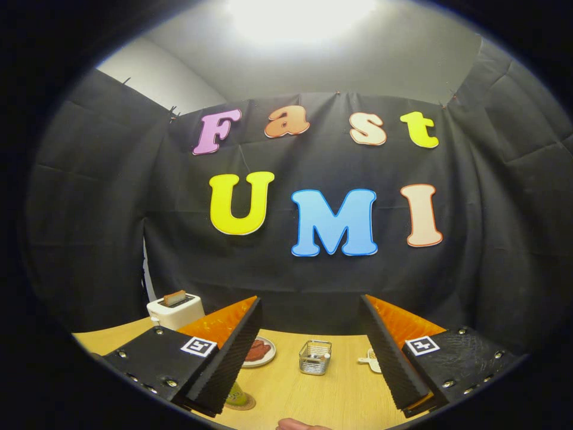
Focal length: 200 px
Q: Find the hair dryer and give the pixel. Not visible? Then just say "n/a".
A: n/a
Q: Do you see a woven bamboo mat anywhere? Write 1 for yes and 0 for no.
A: 0
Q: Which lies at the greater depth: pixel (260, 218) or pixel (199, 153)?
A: Pixel (199, 153)
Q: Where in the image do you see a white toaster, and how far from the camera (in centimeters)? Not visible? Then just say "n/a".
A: (175, 309), 49.0 cm
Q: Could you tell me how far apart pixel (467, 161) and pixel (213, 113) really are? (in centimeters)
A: 148.6 cm
